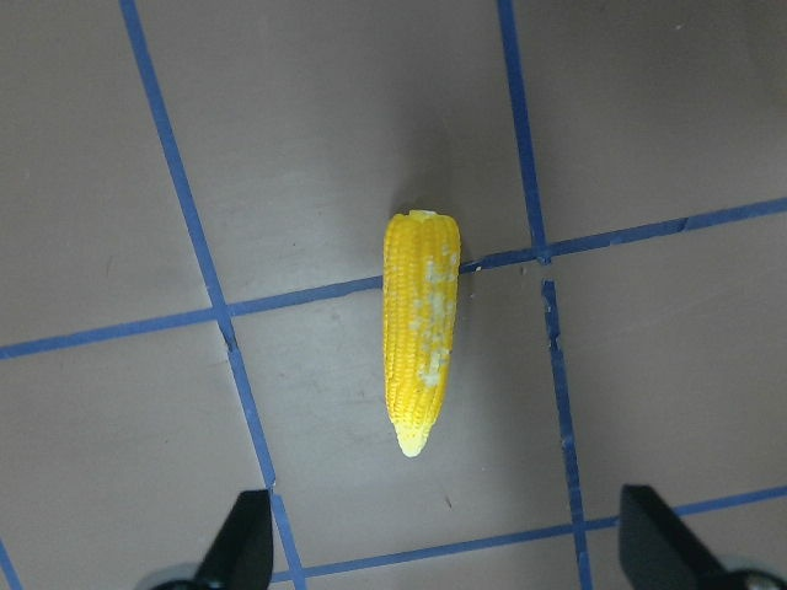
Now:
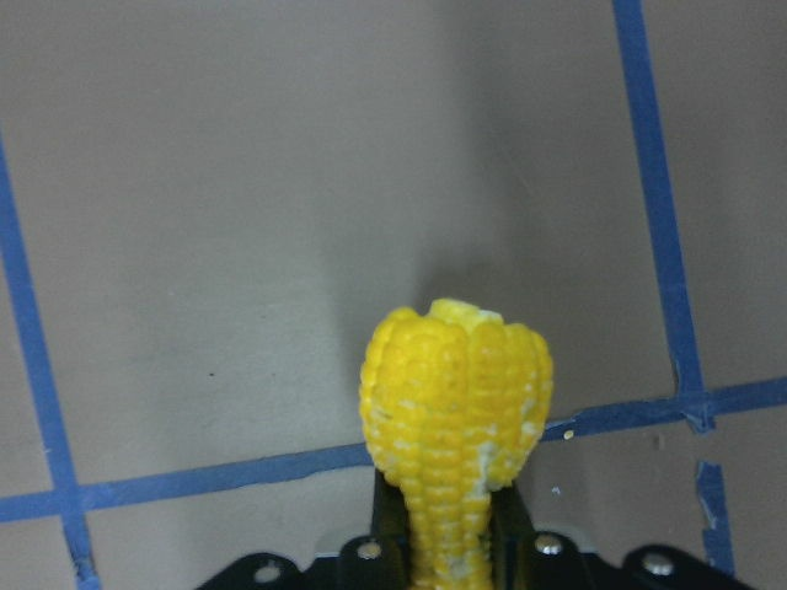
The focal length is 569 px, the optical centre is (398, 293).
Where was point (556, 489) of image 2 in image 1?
[472, 296]
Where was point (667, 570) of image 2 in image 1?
on the gripper
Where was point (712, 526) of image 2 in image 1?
[549, 310]
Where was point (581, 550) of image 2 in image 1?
on the gripper
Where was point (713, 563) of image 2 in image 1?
[549, 328]
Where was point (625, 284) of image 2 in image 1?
[507, 189]
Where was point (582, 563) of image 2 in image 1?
on the gripper
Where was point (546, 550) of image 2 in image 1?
on the gripper
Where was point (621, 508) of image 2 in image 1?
[504, 303]
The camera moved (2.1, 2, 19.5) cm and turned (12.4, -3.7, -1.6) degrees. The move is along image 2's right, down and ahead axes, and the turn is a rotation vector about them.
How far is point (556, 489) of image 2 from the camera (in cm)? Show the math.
Match in image 1: (472, 296)
Lens distortion: small
Corrected for the turn = (472, 296) rotated by (-12.4, 3.7, 1.6) degrees = (510, 425)
Parallax in y = 425 - 489 = -64 px
Pixels from centre = 425 - 293 = 132 px
Depth = (focal length · move down - pixels from centre · move ahead) / parallax = (569 · 2 - 132 · 19.5) / (-64) = (1138 - 2574) / (-64) = -1436 / (-64) = 22.4 cm
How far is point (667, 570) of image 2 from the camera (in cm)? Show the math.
Match in image 1: it moves with the camera, so can't triangulate
Estimated depth ≈ 10.4 cm
